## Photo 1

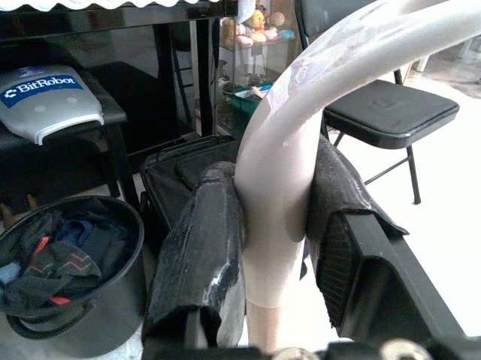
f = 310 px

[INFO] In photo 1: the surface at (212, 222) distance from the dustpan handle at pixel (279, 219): 22mm
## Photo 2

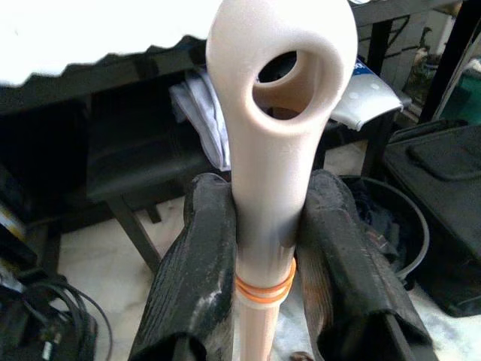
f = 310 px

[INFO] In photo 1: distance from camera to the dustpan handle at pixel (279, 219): 78mm
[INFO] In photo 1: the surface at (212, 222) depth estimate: 62mm
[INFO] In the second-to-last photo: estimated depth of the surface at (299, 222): 82mm
